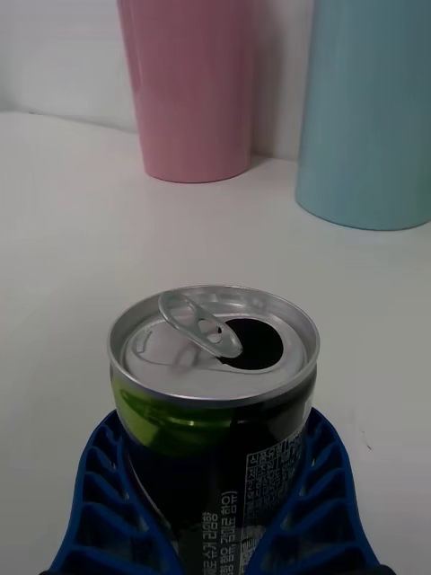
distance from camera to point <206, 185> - 44.0 cm
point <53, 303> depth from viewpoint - 26.9 cm
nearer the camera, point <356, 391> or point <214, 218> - point <356, 391>
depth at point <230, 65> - 37.7 cm
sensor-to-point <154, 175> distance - 45.8 cm
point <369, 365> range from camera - 21.4 cm
